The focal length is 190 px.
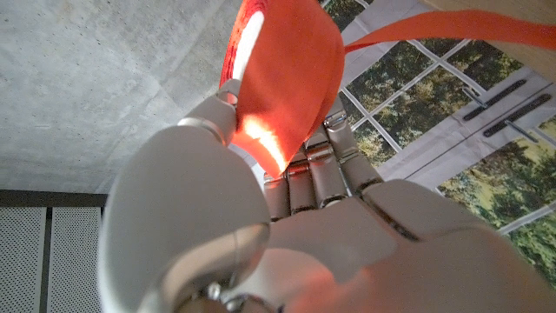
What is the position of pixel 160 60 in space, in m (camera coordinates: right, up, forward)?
(-0.440, 0.360, 0.749)

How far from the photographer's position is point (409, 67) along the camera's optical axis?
508 mm

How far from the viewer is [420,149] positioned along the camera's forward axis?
0.454 metres

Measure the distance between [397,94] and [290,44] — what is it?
53.2 cm

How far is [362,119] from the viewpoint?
20.95 inches

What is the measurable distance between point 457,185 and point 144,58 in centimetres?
100.6

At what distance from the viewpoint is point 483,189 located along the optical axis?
1.281 feet

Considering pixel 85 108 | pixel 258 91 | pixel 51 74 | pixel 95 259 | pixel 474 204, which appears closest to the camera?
pixel 258 91

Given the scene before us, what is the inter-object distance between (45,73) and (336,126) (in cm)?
94.5

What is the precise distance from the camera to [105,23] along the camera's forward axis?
59.8cm

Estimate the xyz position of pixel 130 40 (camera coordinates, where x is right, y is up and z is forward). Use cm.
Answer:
(-48.8, 38.0, 65.9)

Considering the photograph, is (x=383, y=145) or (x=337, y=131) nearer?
(x=337, y=131)

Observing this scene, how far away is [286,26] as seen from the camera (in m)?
0.090

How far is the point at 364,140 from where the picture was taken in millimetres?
518

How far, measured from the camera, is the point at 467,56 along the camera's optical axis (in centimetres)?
45.4

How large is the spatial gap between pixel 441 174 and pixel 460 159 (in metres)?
0.044

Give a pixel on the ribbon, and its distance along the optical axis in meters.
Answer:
(287, 78), 0.092 meters

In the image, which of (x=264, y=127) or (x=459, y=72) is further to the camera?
(x=459, y=72)
